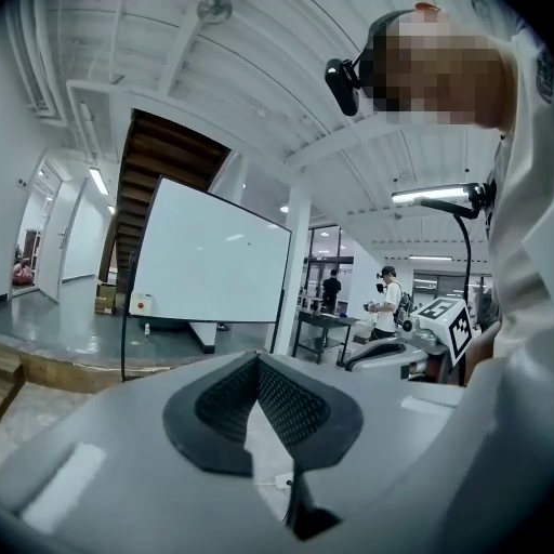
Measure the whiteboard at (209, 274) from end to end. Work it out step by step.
Real size ≈ 87.3 cm
Edges: (201, 320), (223, 201)
Size in the image = √((223 - 201)² + (320 - 201)²) = 121 px
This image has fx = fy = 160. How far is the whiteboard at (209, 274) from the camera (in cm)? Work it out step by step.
Depth = focal length · real size / size in the image = 160 · 87.3 / 121 = 115.4 cm
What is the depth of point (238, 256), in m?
1.231
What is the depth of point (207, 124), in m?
1.313
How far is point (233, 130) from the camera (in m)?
1.423
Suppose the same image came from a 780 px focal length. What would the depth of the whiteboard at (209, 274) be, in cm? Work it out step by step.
Depth = focal length · real size / size in the image = 780 · 87.3 / 121 = 562.8 cm
